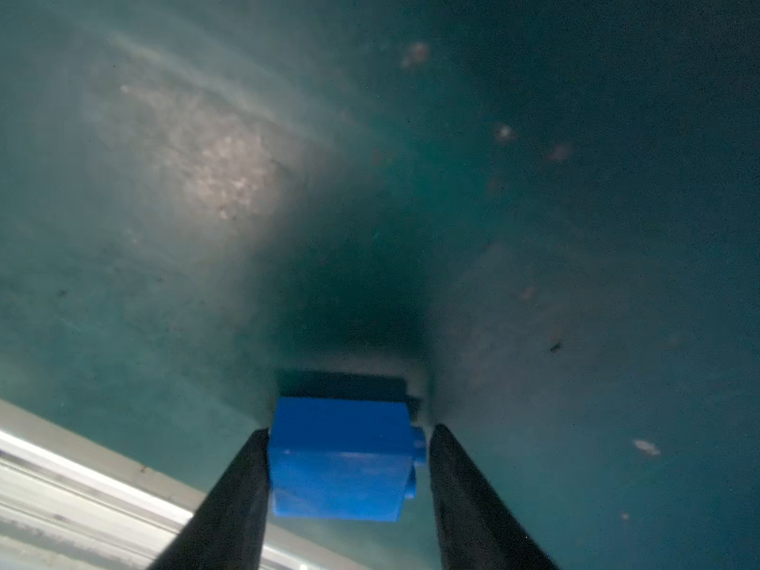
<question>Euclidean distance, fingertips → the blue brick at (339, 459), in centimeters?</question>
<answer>1.3 centimeters</answer>
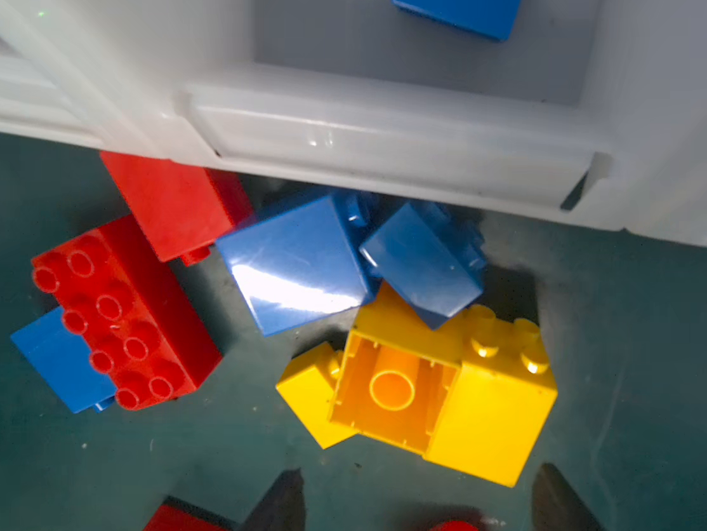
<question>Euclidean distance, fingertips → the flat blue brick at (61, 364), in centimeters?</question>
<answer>15.4 centimeters</answer>
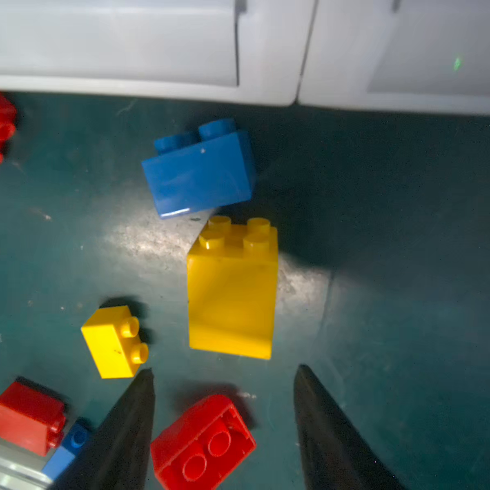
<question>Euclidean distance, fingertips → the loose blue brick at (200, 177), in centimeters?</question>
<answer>6.7 centimeters</answer>
